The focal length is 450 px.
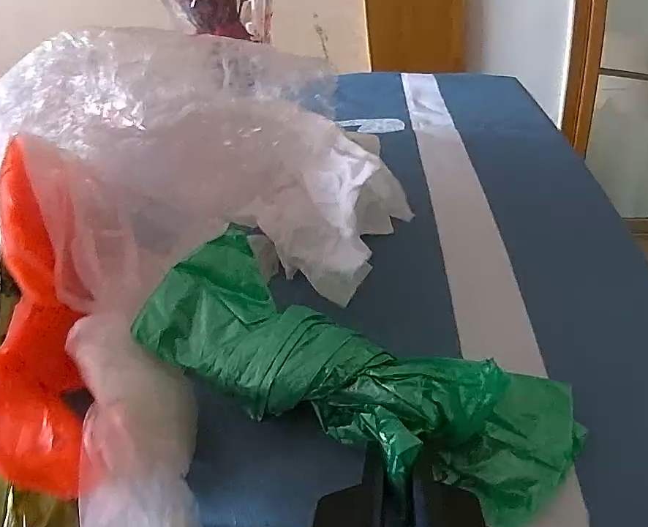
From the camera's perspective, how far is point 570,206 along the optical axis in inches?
8.08

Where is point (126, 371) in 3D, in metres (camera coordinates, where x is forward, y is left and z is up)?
(0.127, 0.062, -0.030)

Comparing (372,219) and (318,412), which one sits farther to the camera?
(372,219)

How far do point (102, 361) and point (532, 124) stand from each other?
0.953 feet

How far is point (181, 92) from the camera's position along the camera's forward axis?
104 millimetres

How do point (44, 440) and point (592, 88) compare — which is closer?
point (44, 440)

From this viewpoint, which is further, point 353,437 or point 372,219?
point 372,219

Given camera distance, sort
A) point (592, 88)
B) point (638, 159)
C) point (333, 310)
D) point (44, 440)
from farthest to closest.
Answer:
point (638, 159) → point (592, 88) → point (333, 310) → point (44, 440)

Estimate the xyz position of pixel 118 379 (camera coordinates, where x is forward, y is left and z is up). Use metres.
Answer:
(0.124, 0.063, -0.032)

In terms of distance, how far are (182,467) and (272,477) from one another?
28mm

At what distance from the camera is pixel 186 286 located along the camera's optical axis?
0.142 metres

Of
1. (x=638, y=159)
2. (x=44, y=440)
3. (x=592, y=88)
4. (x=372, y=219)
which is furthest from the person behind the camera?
(x=638, y=159)

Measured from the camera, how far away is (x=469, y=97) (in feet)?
1.073

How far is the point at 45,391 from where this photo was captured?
4.83 inches

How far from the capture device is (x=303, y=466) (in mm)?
127

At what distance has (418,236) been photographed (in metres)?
0.201

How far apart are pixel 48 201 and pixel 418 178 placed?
0.181 meters

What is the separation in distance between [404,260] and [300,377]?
0.086 m

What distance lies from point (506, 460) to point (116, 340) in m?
0.124

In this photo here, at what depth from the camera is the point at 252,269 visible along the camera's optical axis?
148 millimetres

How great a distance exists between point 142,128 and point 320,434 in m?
0.104

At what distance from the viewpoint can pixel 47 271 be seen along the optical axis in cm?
13.4

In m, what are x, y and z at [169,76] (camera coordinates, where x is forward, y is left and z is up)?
(0.101, 0.039, 0.047)
